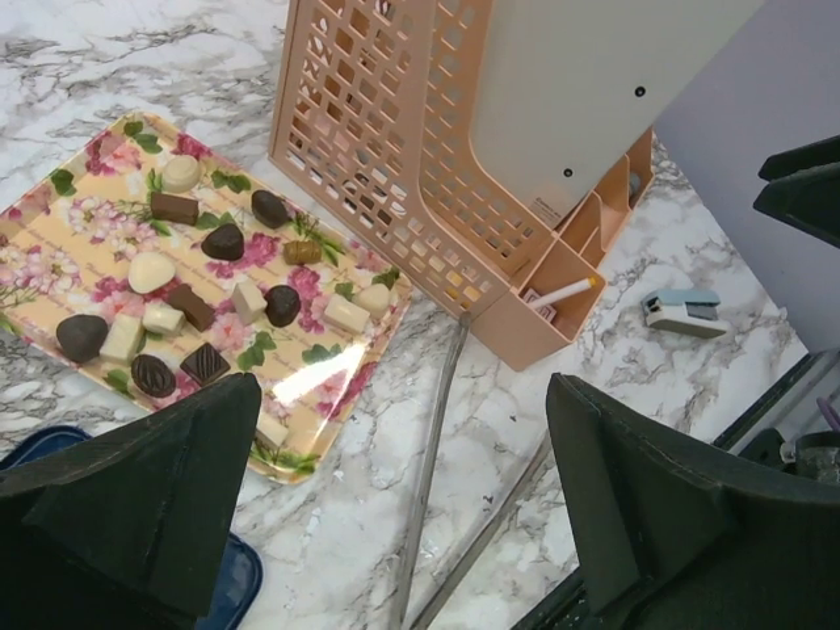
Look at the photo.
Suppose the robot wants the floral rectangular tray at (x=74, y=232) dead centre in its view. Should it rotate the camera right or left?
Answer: left
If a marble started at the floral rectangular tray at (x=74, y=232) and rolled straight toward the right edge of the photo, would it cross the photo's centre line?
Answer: yes
